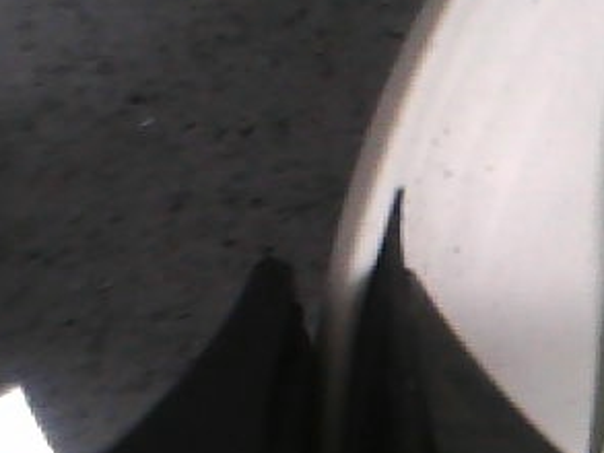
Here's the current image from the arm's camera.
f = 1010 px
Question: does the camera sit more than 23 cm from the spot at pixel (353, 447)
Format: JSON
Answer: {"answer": false}

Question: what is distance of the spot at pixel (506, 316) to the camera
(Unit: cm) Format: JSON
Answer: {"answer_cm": 15.9}

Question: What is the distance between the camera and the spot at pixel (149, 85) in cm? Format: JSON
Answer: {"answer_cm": 23.4}

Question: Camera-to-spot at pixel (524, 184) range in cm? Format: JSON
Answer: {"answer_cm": 15.5}

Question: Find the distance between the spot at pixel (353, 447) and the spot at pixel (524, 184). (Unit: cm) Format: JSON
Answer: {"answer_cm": 6.1}

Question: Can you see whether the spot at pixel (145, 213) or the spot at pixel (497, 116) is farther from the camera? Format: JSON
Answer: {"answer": "spot at pixel (145, 213)"}

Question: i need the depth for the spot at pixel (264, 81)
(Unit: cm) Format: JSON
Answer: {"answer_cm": 24.5}

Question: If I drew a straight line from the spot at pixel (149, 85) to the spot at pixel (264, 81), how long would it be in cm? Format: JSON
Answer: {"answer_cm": 2.9}

